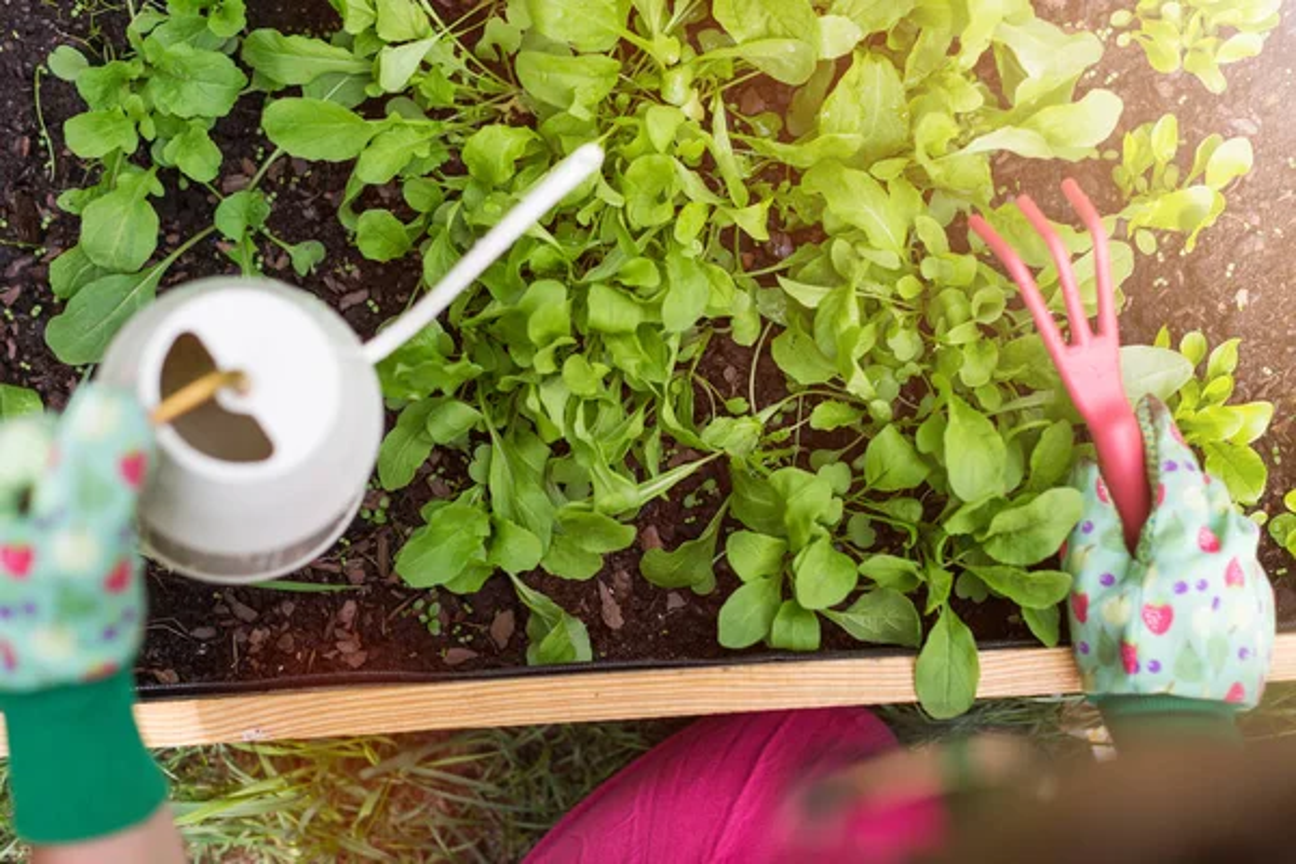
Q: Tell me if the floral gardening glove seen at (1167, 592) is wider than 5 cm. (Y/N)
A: Y
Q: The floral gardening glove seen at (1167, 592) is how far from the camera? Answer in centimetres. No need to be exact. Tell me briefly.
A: From the lens, the floral gardening glove seen at (1167, 592) is about 106 cm away.
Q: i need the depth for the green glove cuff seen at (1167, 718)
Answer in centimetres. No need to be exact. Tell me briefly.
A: Measured from the camera, the green glove cuff seen at (1167, 718) is 107 cm away.
